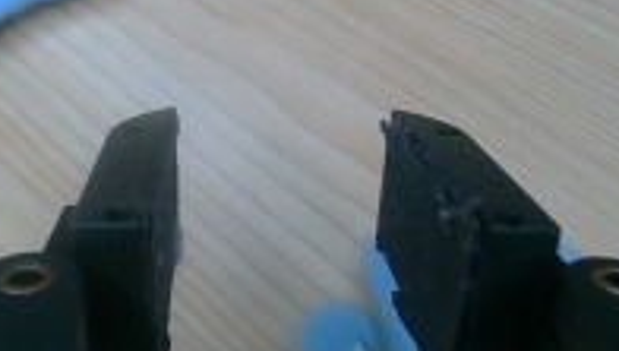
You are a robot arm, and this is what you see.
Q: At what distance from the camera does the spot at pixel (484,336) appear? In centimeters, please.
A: Roughly 7.7 centimeters.
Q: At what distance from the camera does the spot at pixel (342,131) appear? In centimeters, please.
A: Roughly 20.3 centimeters.
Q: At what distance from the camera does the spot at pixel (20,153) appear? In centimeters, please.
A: Roughly 18.6 centimeters.
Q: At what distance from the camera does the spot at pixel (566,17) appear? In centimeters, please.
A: Roughly 23.3 centimeters.
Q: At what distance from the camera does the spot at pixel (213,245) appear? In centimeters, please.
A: Roughly 18.1 centimeters.
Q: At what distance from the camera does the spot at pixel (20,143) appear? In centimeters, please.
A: Roughly 18.7 centimeters.
